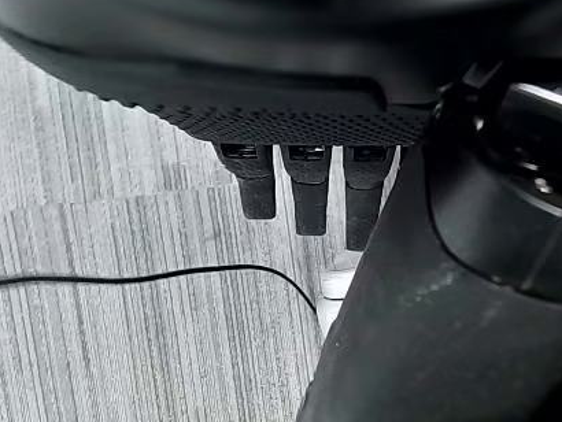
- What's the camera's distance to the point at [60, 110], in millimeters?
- 712 millimeters
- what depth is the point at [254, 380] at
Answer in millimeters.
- 655 millimeters
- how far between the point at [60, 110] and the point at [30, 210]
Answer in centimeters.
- 16.3 centimeters
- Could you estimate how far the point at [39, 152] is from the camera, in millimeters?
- 718 millimeters
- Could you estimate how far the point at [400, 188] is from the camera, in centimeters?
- 7.3 centimeters
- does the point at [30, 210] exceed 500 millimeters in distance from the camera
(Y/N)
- Y
